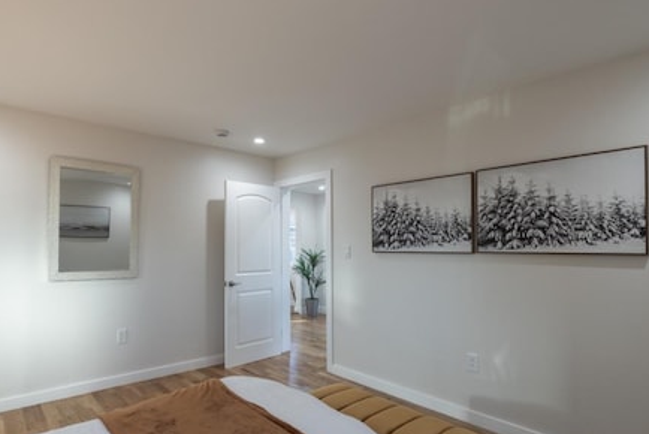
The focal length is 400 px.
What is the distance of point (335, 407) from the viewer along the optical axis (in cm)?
210

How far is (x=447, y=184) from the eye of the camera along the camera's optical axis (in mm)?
3280

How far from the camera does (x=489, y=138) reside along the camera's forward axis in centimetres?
307

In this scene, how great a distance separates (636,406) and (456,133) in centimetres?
203

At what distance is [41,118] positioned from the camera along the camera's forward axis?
10.1ft

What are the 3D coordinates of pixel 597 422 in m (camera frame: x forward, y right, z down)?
(2.55, 1.60, 1.22)

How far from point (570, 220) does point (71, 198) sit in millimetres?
3811

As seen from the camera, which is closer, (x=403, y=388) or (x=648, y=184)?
(x=648, y=184)

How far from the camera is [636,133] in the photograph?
248 centimetres

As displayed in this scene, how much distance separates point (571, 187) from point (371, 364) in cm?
221

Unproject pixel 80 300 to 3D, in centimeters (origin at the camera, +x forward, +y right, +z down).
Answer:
(329, -218, 73)

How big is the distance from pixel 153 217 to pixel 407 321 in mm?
2593

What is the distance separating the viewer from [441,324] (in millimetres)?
3280

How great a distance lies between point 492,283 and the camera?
301 cm

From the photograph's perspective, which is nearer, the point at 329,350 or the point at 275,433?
the point at 275,433

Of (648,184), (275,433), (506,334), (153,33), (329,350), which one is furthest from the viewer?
(329,350)

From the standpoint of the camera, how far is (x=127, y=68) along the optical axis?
2359 millimetres

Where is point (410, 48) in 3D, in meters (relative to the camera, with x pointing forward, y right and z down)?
(2.29, 0.47, -0.95)

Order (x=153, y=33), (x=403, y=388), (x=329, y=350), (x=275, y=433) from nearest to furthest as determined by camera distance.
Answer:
(x=275, y=433)
(x=153, y=33)
(x=403, y=388)
(x=329, y=350)

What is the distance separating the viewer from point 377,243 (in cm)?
375

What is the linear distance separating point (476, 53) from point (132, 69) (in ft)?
6.86

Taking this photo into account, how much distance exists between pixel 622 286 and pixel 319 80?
2206 mm
